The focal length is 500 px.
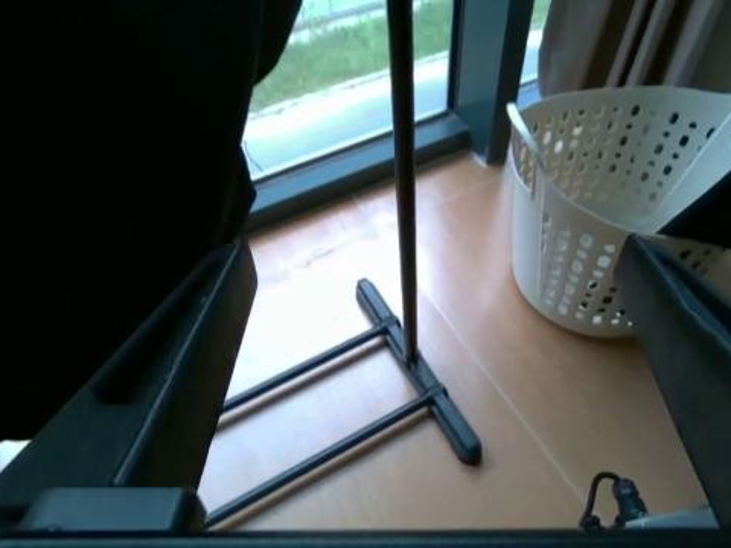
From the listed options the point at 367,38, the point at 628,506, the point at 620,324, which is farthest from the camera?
the point at 367,38

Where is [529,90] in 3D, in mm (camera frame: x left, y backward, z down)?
(-452, -1345, -508)

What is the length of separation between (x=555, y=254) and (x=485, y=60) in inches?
21.67

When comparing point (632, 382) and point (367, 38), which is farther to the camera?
point (367, 38)

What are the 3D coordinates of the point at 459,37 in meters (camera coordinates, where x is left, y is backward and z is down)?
(-0.219, -1.150, -0.556)

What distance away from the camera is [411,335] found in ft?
2.738

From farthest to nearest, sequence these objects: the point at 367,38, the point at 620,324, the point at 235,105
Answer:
the point at 367,38
the point at 620,324
the point at 235,105

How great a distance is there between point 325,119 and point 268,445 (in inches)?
28.56

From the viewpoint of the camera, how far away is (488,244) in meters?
1.109

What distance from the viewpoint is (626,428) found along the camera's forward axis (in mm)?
816

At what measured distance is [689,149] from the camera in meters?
0.904

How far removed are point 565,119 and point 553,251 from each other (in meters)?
0.299

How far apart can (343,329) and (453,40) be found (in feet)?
2.398

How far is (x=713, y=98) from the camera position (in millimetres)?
834

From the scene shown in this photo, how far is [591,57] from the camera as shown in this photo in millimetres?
1076

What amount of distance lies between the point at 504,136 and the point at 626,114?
344 millimetres

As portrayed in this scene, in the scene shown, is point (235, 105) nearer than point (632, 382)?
Yes

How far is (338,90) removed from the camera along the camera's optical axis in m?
1.130

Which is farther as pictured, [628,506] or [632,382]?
[632,382]

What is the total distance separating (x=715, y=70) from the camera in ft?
3.613

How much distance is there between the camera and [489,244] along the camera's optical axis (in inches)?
43.65

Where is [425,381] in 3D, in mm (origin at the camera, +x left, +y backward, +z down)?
(-106, -877, 193)

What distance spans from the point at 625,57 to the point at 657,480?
0.868m
